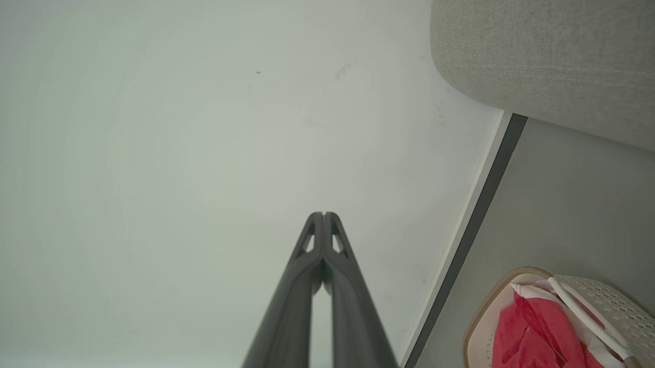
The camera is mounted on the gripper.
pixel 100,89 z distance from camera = 0.470 meters
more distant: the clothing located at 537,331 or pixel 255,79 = Pixel 255,79
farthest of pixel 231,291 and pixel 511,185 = Pixel 231,291
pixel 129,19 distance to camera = 0.423 meters
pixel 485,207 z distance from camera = 0.629 meters
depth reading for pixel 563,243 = 0.457 meters
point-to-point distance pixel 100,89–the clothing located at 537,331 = 0.892 meters
